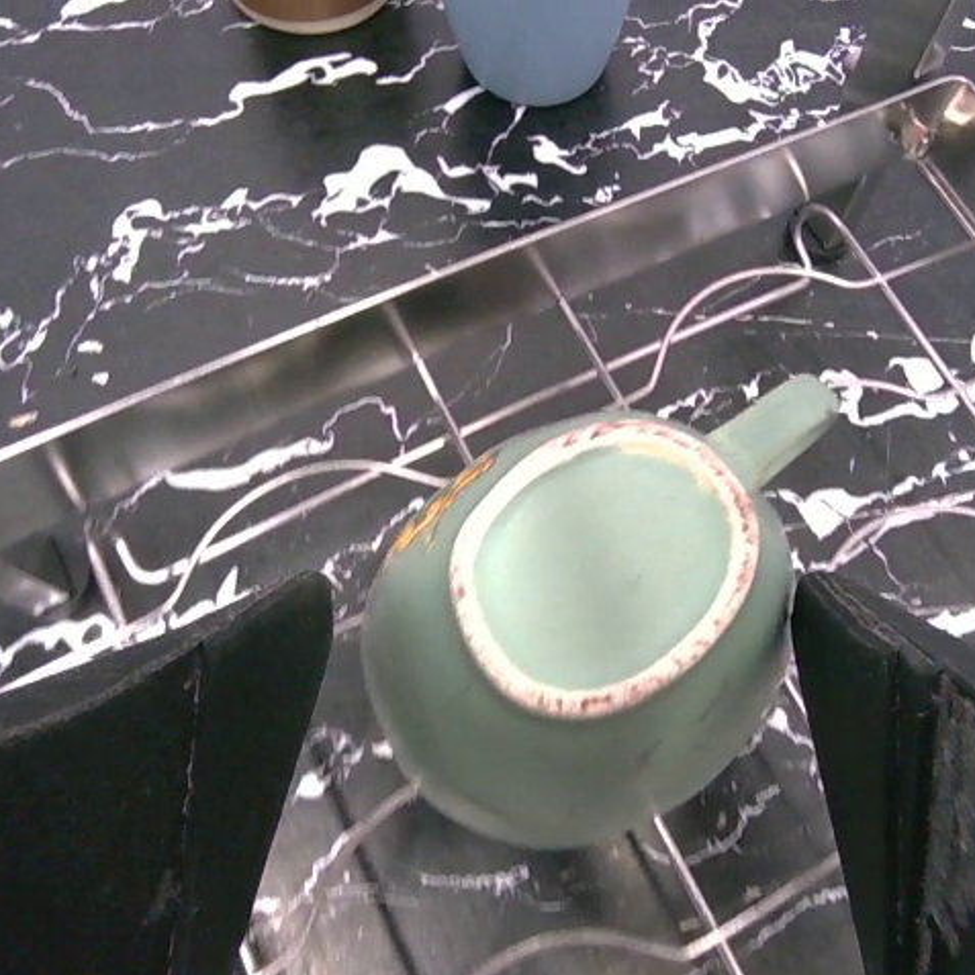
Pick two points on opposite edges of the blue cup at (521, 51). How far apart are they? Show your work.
Real size ≈ 5.3 cm
Opposite edges: (460, 51), (612, 51)
Size in pixels = 612 - 460 = 152 px
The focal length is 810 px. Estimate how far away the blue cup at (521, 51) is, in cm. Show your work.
Distance from the camera = focal length × real size / size in pixels = 810 × 5.3 / 152 = 28.2 cm
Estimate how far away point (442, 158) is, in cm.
28.0
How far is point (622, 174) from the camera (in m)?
0.285
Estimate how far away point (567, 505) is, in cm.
12.7
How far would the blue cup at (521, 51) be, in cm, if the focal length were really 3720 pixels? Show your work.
Distance from the camera = focal length × real size / size in pixels = 3720 × 5.3 / 152 = 129.7 cm
